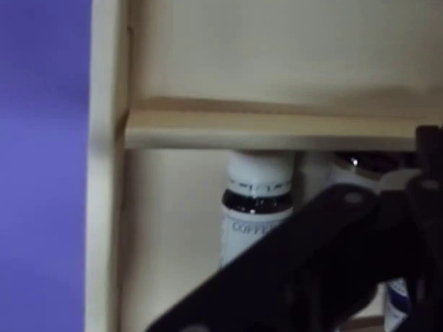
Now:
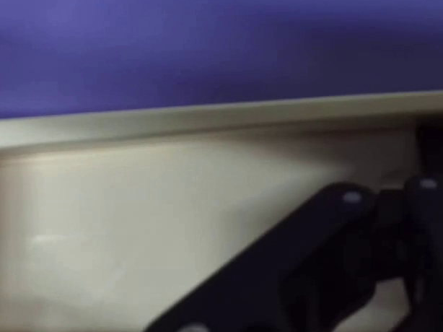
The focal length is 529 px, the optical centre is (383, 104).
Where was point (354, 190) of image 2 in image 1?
on the gripper
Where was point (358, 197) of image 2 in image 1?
on the gripper
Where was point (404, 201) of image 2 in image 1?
on the gripper
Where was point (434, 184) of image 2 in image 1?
on the gripper
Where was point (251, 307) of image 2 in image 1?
on the gripper
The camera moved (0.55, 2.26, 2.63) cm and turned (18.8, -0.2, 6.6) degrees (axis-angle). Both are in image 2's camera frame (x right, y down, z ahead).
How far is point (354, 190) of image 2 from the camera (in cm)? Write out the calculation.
Same point in image 1: it moves with the camera, so can't triangulate
Depth ≈ 12.2 cm
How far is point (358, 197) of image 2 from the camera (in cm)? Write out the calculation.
Same point in image 1: it moves with the camera, so can't triangulate
Depth ≈ 12.0 cm
